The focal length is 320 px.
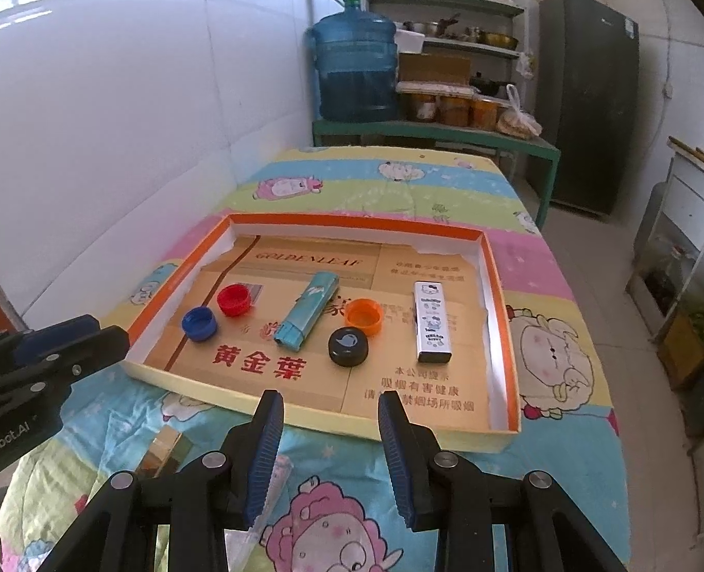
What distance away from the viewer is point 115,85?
0.24 m

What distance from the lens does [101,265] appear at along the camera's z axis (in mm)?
277

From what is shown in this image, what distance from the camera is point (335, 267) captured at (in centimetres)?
31.8

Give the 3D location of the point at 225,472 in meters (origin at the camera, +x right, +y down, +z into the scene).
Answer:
(-0.032, 0.048, 0.067)

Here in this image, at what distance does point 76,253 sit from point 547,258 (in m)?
0.54

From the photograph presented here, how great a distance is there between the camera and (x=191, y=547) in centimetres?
4.0

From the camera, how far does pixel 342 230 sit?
35.4cm

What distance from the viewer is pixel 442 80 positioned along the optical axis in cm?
89.5

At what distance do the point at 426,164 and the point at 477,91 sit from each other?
21.48 inches

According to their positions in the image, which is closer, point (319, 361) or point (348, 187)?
point (319, 361)

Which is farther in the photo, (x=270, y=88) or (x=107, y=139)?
(x=270, y=88)

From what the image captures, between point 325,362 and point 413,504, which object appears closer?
point 413,504

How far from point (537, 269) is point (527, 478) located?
0.32 m

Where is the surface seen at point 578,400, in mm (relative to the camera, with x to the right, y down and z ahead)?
(182, 85, 194)

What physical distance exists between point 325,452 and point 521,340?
18.7 cm

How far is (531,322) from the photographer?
10.28 inches

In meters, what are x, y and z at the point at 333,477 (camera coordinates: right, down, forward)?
(-0.010, 0.114, 0.165)

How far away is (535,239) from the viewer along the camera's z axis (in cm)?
37.7

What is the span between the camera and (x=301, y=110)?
833mm

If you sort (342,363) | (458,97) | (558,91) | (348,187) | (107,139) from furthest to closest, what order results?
(558,91)
(458,97)
(348,187)
(107,139)
(342,363)

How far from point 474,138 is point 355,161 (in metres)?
0.50

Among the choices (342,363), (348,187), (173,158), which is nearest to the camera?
(342,363)

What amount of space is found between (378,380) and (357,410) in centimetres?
2.8
